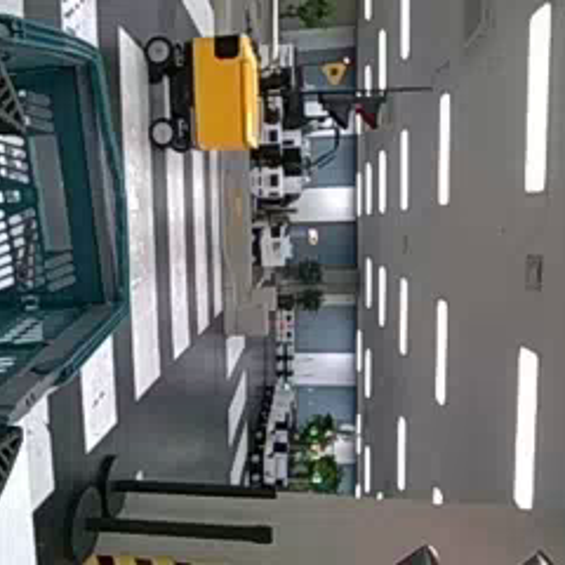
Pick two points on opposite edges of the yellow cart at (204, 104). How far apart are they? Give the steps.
True span ≈ 70.6 cm
Endpoints: (202, 39), (206, 150)
Span in the image = sqrt((206 - 202)^2 + (150 - 39)^2) = 111 px
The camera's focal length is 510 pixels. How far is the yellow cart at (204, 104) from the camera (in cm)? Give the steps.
Depth = focal length * true span / span in the image = 510 * 70.6 / 111 = 324.4 cm
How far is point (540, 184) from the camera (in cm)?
353.4
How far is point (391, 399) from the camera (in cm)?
902.1
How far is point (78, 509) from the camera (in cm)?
227.2
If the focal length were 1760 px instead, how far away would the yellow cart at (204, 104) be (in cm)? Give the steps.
Depth = focal length * true span / span in the image = 1760 * 70.6 / 111 = 1119.4 cm
